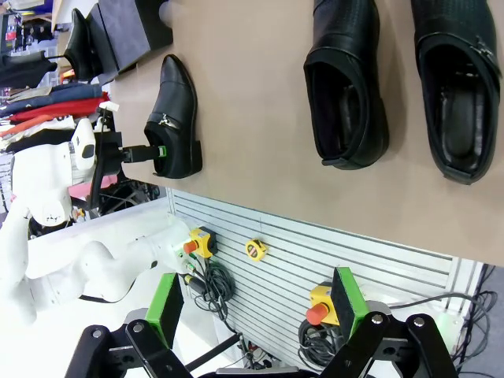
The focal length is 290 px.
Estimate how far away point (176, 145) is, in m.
0.563
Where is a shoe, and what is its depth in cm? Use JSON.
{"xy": [349, 118], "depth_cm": 31.6}
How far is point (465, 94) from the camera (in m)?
0.177
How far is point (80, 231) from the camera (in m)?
1.805
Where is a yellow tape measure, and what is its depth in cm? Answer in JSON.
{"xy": [254, 247], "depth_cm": 75.9}
